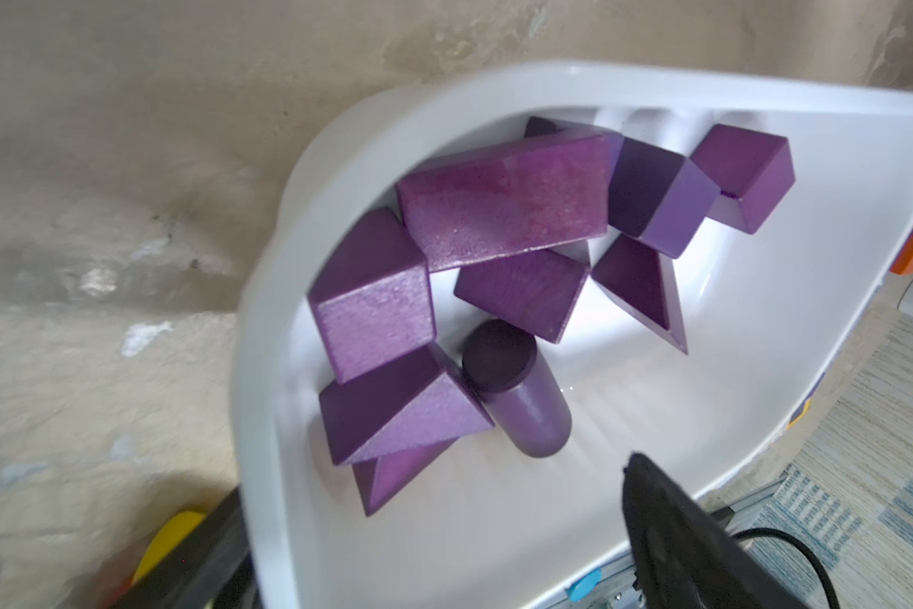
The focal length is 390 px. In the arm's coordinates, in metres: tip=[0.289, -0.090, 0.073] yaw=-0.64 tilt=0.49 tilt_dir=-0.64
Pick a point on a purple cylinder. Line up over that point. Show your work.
Purple cylinder: pixel (507, 372)
Going straight down, the gripper lands at: (422, 401)
Offset right in the picture ≈ 0.033 m
Offset up in the picture ≈ -0.008 m (measured in the arm's xy plane; from this camera angle, the point appears above the landing spot)
Picture right, in the arm's axes = (cos(yaw), sin(yaw)) = (cos(-0.64), sin(-0.64)) = (0.802, -0.597)
Picture up, in the arm's axes = (-sin(yaw), cos(yaw)) = (0.597, 0.802)
Move = offset right × picture right + offset up × picture up = 0.033 × (0.802, -0.597) + (-0.008) × (0.597, 0.802) = (0.022, -0.026) m
Goal = tip + move = (0.289, -0.090) + (0.022, -0.026) = (0.311, -0.116) m
Length of the move = √(0.022² + (-0.026)²) = 0.034 m
Lined up already (within 0.02 m)? 0.034 ≥ 0.02, so no
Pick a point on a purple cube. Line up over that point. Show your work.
Purple cube: pixel (744, 158)
Going straight down, the gripper lands at: (422, 401)
Offset right in the picture ≈ 0.134 m
Offset up in the picture ≈ 0.049 m
Picture right, in the arm's axes = (cos(yaw), sin(yaw)) = (cos(-0.64), sin(-0.64)) = (0.802, -0.597)
Picture up, in the arm's axes = (-sin(yaw), cos(yaw)) = (0.597, 0.802)
Move = offset right × picture right + offset up × picture up = 0.134 × (0.802, -0.597) + 0.049 × (0.597, 0.802) = (0.137, -0.041) m
Goal = tip + move = (0.289, -0.090) + (0.137, -0.041) = (0.426, -0.131) m
Length of the move = √(0.137² + (-0.041)²) = 0.143 m
Lined up already (within 0.02 m)? 0.143 ≥ 0.02, so no
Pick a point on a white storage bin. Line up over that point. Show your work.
White storage bin: pixel (639, 401)
Going straight down, the gripper lands at: (422, 401)
Offset right in the picture ≈ 0.116 m
Offset up in the picture ≈ -0.064 m
Picture right, in the arm's axes = (cos(yaw), sin(yaw)) = (cos(-0.64), sin(-0.64)) = (0.802, -0.597)
Picture up, in the arm's axes = (-sin(yaw), cos(yaw)) = (0.597, 0.802)
Move = offset right × picture right + offset up × picture up = 0.116 × (0.802, -0.597) + (-0.064) × (0.597, 0.802) = (0.055, -0.121) m
Goal = tip + move = (0.289, -0.090) + (0.055, -0.121) = (0.344, -0.211) m
Length of the move = √(0.055² + (-0.121)²) = 0.133 m
Lined up already (within 0.02 m)? 0.133 ≥ 0.02, so no
